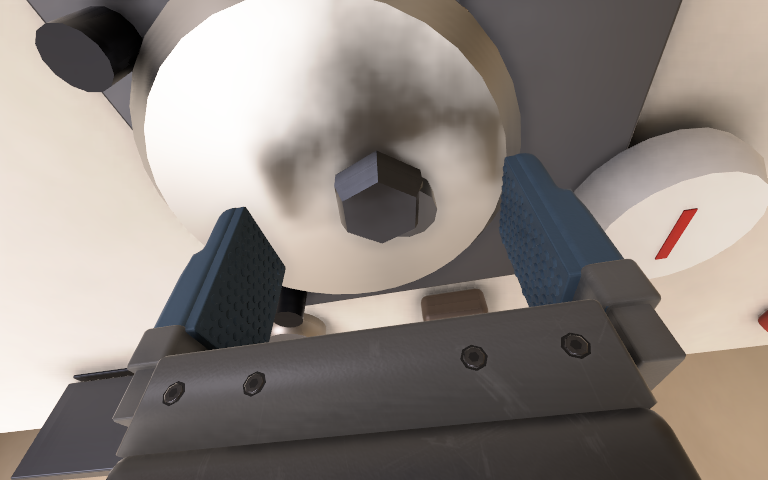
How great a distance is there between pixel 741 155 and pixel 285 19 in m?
0.19

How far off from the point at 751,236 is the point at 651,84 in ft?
0.55

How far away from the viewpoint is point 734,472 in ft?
2.81

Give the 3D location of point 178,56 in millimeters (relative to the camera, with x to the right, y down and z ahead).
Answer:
(-66, -59, 105)

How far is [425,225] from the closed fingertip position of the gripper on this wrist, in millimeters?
26

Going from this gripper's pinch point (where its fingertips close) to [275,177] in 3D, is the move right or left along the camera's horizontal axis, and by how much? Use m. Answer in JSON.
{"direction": "left", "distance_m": 0.045}

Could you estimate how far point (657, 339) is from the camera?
6.3 centimetres

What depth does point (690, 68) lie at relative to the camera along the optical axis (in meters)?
0.14

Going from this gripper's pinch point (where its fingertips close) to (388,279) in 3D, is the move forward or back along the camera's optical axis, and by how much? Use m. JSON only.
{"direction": "forward", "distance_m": 0.063}

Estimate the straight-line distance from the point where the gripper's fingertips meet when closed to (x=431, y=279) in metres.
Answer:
0.11

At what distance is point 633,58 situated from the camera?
0.13m

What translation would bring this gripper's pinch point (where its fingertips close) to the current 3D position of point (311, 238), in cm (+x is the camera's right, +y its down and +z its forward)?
(-3.5, 0.7, 3.6)

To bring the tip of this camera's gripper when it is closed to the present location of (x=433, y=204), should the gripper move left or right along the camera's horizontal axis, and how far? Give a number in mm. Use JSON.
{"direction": "right", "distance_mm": 23}

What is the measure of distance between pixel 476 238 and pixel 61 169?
8.72 inches

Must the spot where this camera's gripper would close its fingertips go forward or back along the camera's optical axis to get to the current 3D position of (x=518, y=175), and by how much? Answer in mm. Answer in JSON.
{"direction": "back", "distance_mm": 28}

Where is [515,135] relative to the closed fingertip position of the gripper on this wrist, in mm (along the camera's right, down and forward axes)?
(57, -36, 6)

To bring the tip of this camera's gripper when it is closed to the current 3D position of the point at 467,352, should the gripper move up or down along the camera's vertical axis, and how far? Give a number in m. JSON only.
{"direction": "down", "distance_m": 0.029}

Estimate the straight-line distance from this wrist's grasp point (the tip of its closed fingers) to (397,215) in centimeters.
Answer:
0.9

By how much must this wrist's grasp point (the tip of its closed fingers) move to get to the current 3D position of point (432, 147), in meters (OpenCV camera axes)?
(0.021, -0.029, 0.001)

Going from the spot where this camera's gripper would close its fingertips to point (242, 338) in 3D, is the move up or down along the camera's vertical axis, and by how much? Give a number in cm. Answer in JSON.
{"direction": "down", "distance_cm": 4.0}
